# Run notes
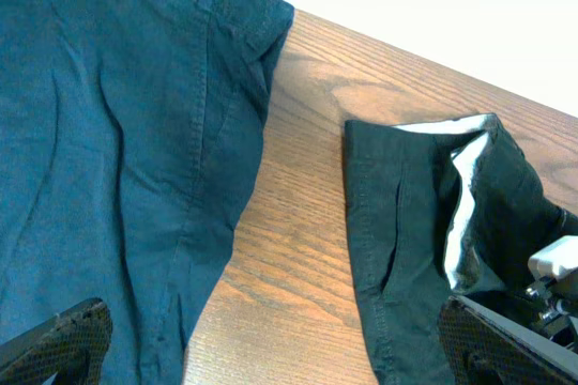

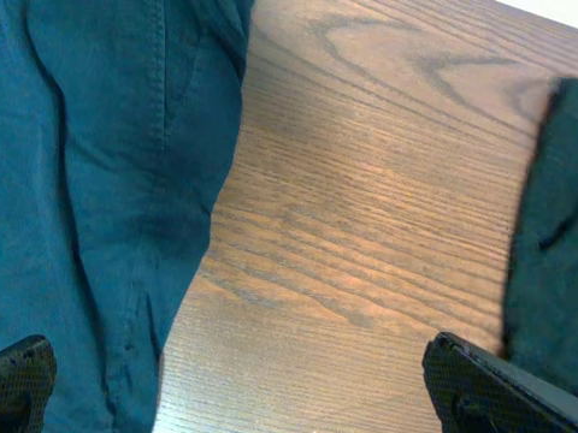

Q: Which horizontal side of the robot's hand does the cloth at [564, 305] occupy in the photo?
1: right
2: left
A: 1
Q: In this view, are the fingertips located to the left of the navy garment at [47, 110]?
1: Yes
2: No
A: 2
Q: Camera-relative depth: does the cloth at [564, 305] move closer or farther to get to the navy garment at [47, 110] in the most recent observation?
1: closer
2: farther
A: 1
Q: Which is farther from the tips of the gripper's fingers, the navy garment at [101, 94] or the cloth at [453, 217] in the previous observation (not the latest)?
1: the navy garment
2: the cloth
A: 2
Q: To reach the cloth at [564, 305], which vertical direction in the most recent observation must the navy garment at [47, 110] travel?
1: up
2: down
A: 2
